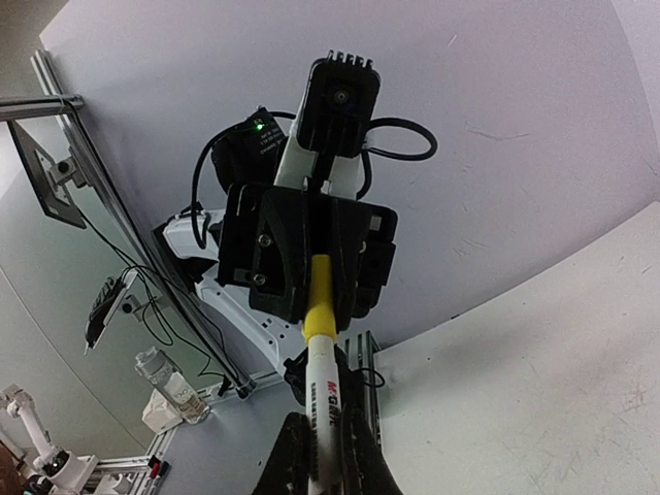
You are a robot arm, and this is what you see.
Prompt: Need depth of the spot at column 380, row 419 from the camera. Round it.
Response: 20 inches

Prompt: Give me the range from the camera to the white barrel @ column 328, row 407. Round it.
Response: 4 inches

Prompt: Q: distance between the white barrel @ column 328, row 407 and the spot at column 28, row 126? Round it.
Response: 36 inches

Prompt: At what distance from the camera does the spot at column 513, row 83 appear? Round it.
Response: 21 inches

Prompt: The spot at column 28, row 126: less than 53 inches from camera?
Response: Yes

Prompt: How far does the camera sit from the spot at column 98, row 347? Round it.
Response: 50 inches

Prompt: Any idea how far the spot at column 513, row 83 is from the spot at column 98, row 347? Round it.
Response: 65 inches

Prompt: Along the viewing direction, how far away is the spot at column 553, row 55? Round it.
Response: 19 inches

